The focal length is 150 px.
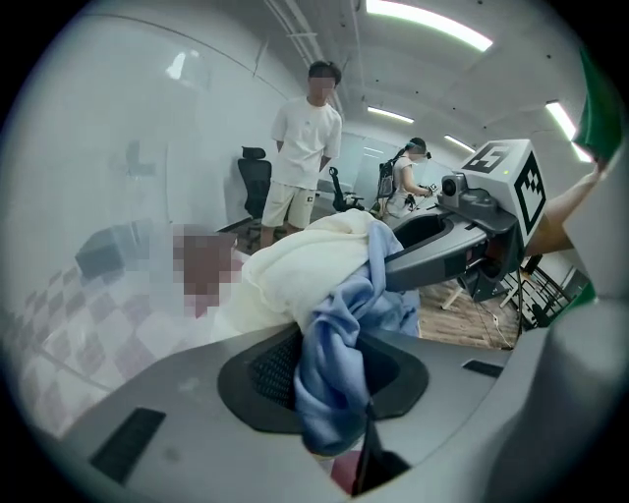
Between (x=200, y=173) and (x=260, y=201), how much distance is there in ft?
2.401

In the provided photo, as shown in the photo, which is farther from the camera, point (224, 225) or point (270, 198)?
point (224, 225)

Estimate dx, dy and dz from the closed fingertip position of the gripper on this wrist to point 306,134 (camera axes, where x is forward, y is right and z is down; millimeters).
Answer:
(763, -80, -863)

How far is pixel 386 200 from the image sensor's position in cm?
142.9

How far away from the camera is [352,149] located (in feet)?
13.827

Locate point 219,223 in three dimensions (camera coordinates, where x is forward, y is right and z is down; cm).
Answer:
(175.6, -128.8, -36.1)

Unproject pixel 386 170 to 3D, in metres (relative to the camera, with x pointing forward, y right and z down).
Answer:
(1.351, 0.730, -0.836)

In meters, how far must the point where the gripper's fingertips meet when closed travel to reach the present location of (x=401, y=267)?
0.069

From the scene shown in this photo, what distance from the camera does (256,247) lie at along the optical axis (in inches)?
69.12

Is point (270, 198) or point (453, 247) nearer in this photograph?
point (453, 247)

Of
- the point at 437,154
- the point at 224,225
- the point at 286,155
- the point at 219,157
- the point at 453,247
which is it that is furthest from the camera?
the point at 437,154

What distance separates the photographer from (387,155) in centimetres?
392.9

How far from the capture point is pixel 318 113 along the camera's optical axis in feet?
2.635

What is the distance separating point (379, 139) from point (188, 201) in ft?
16.929

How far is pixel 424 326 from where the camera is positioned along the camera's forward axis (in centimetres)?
125.6

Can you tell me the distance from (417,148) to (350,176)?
3.724 meters

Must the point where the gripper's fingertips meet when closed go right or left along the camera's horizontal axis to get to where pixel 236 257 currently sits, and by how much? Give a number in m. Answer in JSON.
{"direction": "left", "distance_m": 0.222}

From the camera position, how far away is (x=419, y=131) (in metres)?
3.286

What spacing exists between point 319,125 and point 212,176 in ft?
4.309

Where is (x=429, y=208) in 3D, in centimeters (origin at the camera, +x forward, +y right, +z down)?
(15.5, 14.1, -5.2)

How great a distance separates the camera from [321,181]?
3151 millimetres

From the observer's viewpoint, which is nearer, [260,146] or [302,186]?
[302,186]

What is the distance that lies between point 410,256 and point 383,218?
154.7 centimetres

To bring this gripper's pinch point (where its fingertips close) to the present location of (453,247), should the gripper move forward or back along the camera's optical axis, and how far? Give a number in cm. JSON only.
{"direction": "back", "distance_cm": 2.5}

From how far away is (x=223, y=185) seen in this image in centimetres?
158.5

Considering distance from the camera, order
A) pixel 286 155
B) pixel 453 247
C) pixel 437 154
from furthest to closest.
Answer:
1. pixel 437 154
2. pixel 286 155
3. pixel 453 247

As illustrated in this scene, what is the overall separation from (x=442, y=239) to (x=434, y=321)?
6.229 ft
